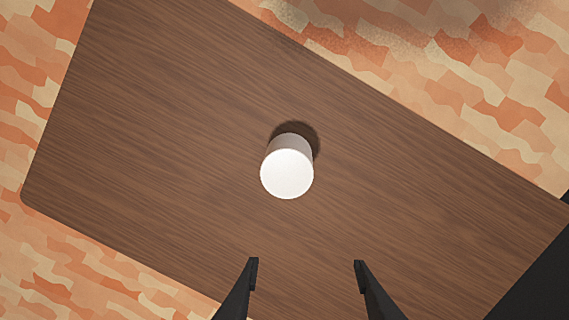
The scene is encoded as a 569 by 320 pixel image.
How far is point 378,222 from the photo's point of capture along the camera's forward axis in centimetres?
52.0

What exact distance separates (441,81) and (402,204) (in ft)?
0.538

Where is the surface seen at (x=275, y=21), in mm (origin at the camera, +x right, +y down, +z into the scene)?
(-11, -162, 454)

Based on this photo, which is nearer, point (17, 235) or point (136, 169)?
point (136, 169)

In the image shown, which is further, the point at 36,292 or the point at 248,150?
the point at 36,292

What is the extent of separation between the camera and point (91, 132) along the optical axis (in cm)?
50.2

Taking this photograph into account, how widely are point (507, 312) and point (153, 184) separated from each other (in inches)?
50.06

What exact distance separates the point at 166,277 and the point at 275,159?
27.6 centimetres

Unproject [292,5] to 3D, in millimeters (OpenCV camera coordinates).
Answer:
(9, -179, 448)

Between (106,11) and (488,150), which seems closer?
(106,11)

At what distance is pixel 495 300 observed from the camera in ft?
1.793

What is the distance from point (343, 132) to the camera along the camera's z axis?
0.486 metres

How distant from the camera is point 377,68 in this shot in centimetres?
46.4

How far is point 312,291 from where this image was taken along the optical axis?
0.556 m

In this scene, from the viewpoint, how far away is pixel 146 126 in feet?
1.627

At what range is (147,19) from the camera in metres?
0.457

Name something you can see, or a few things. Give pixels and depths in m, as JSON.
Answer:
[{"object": "cylinder", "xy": [287, 166], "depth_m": 0.422}]

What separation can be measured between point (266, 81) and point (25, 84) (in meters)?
0.306
